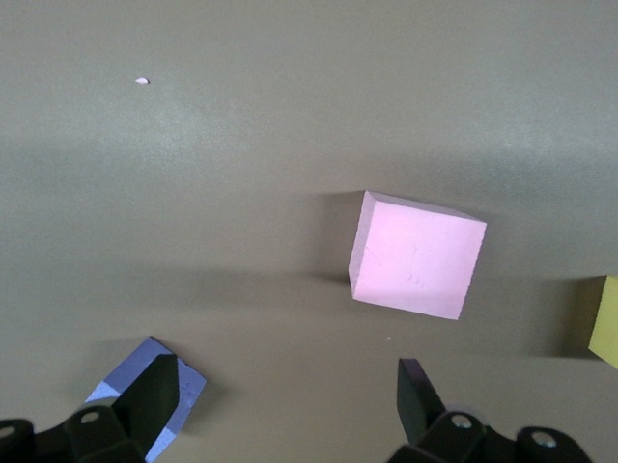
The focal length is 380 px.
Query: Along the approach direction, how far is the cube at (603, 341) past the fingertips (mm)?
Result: 101 millimeters
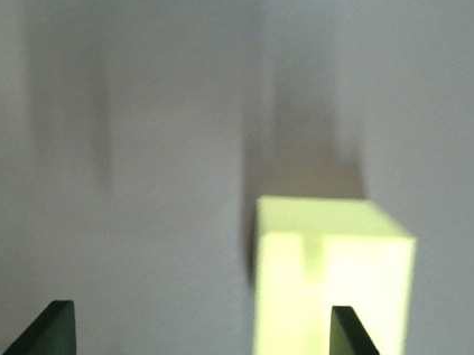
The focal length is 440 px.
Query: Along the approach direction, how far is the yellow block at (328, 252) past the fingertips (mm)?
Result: 11 millimeters
